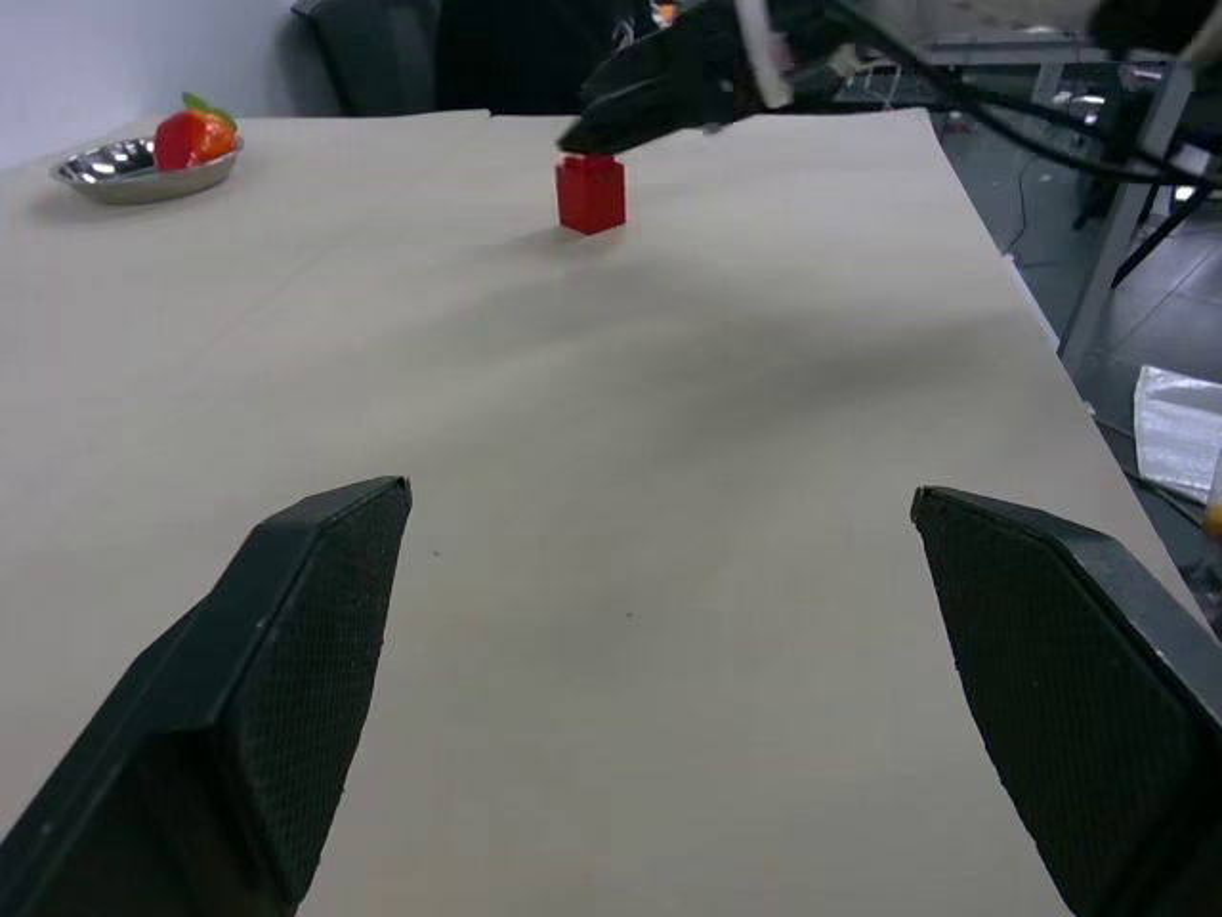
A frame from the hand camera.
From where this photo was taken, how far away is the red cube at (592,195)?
Roughly 0.469 m.

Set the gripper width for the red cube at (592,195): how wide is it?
Roughly 0.043 m.

